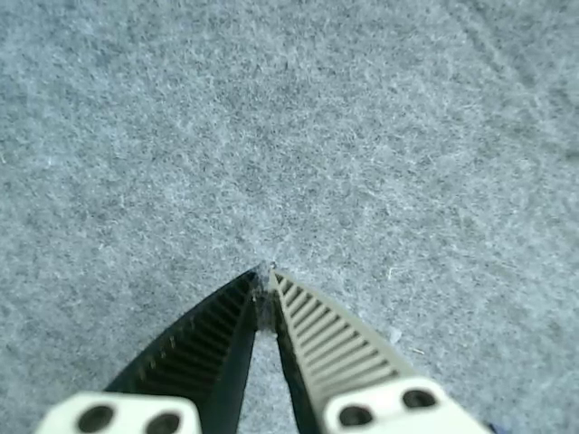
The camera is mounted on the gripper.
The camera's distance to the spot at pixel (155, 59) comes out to 13.8 centimeters.
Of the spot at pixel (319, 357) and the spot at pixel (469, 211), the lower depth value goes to the spot at pixel (319, 357).
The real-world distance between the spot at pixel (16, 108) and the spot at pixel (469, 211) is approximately 16.3 centimeters.
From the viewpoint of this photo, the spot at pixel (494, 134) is 14.4 centimeters away.
